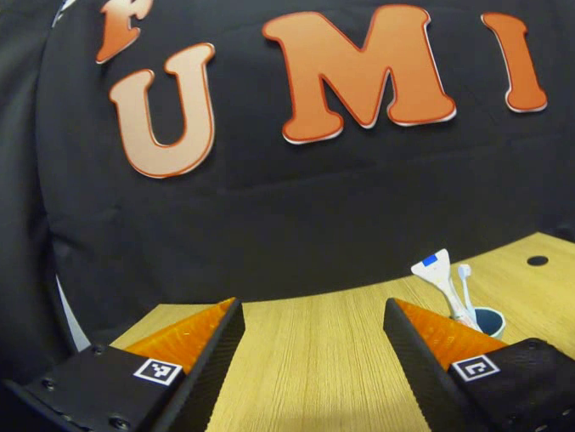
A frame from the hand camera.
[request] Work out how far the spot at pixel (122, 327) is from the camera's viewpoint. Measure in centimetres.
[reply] 63.1 centimeters
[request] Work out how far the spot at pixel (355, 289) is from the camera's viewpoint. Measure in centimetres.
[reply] 53.8 centimeters
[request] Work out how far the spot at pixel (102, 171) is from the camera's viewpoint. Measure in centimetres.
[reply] 49.1 centimeters
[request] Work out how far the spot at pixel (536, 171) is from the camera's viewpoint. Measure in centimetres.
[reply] 38.5 centimeters
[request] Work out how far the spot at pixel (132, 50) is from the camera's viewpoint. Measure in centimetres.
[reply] 39.2 centimeters
